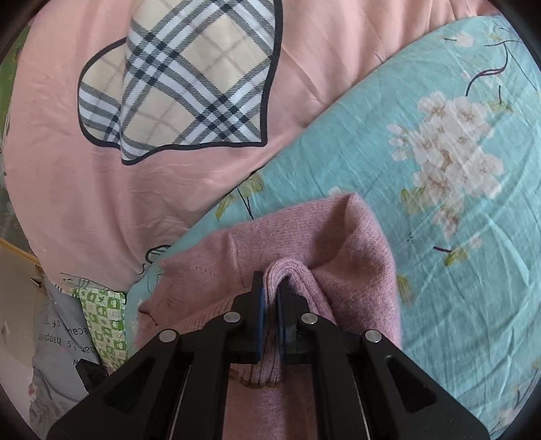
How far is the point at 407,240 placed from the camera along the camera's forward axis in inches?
3.32

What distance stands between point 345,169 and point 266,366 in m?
0.12

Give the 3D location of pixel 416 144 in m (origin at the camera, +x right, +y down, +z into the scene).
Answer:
(0.077, -0.040, 0.084)

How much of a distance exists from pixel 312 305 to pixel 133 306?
46.4 cm

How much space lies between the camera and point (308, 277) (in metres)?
0.10

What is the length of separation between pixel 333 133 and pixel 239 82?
0.250 feet

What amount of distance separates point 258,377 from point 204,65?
19.3 centimetres

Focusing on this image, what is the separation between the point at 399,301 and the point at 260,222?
3.71 inches

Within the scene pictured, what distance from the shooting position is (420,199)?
0.08 metres

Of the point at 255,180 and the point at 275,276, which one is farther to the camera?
the point at 255,180

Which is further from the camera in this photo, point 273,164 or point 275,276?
point 273,164

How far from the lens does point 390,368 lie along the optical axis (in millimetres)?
49

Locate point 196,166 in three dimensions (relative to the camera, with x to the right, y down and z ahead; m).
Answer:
(-0.068, -0.050, 0.179)

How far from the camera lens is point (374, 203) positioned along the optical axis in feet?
0.33

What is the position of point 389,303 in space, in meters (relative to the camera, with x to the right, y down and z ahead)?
(0.049, 0.034, 0.070)

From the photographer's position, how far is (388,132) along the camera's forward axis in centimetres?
9.7

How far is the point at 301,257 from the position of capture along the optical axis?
113 millimetres

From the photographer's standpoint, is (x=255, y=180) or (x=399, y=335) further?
(x=255, y=180)

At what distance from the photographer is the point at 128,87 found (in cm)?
9.8

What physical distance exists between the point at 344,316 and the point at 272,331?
3.5 cm

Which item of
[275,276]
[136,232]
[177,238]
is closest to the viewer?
[275,276]

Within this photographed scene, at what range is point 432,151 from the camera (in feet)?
0.26

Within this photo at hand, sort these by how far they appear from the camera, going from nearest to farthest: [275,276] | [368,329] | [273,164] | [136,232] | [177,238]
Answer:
[368,329] < [275,276] < [273,164] < [136,232] < [177,238]
